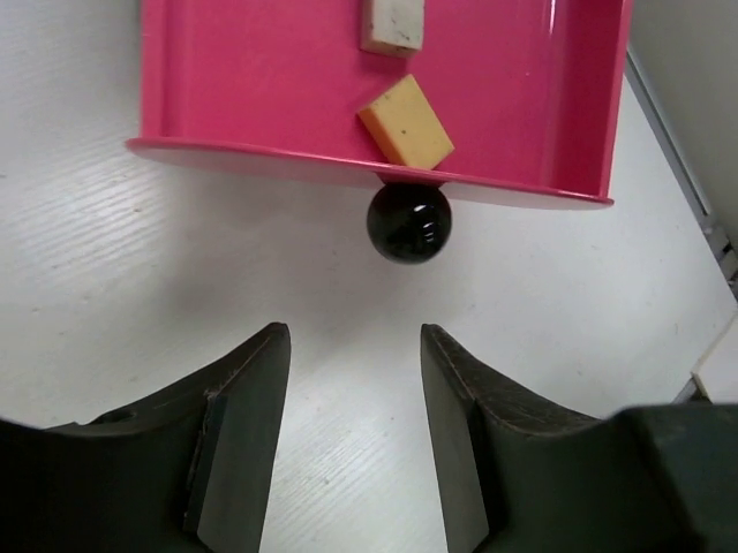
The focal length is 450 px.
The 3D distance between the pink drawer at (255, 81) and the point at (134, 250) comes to 120 millimeters.
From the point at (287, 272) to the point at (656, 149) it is 370 millimeters.
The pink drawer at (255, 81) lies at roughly 149 millimeters from the camera.
